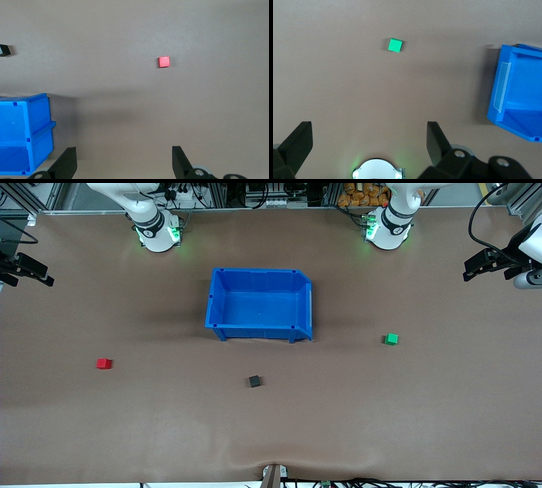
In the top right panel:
For alignment with the green cube located at (395,45), would you move the gripper left or right?
=> For the green cube located at (395,45), it's right.
End effector frame, image vertical: up or down toward the green cube located at (395,45)?
=> Move up in the image.
Tell me the along-axis distance from the gripper's tips to the green cube located at (395,45).
=> Something like 42.3cm.
